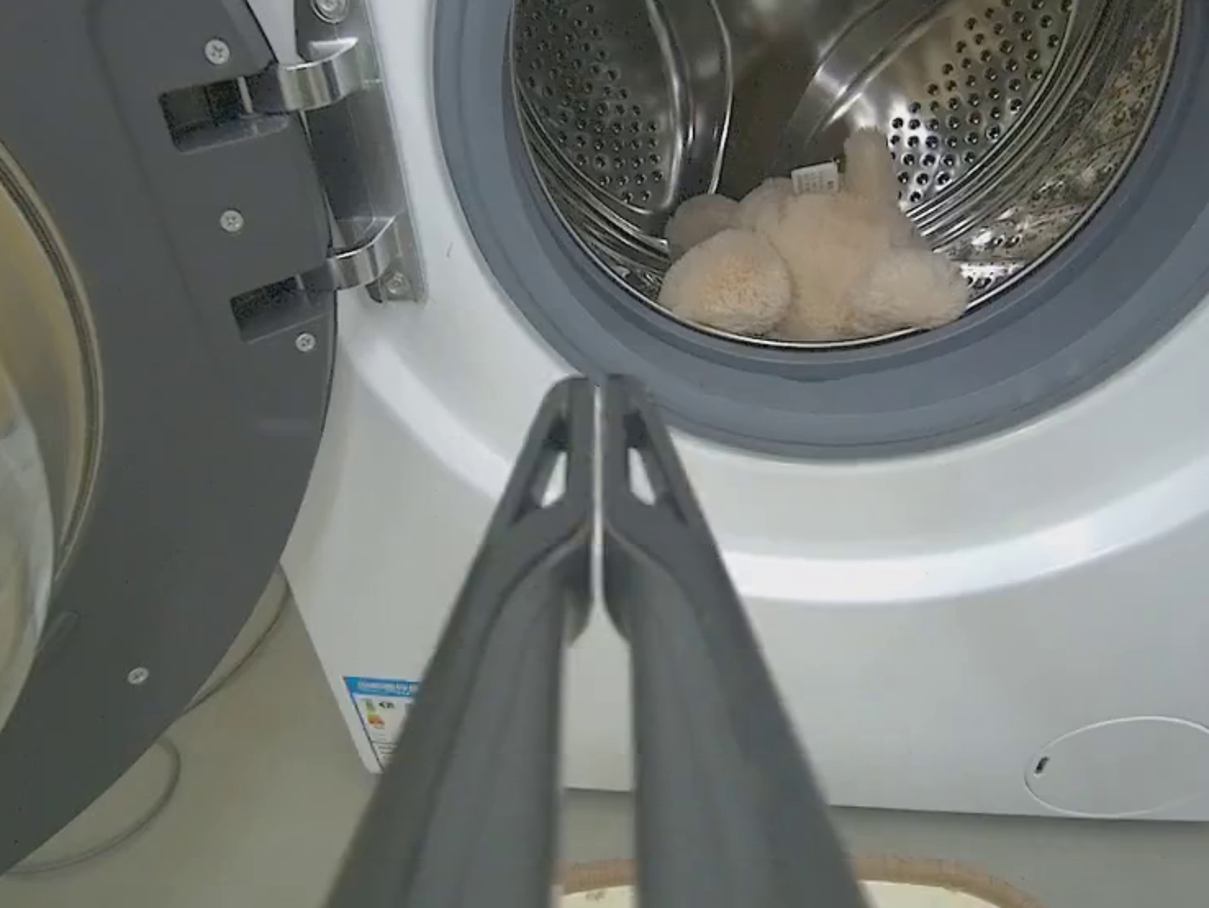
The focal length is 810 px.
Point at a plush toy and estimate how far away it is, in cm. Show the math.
Position in the image: (806, 264)
Edges: (678, 317), (910, 223)
Apparent span = √((910 - 678)² + (317 - 223)²) = 250 px
Actual span ≈ 15.8 cm
Distance = focal length · actual span / apparent span = 810 · 15.8 / 250 = 51.2 cm
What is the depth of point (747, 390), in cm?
41.5
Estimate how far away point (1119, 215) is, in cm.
37.4
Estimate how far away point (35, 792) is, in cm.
32.3
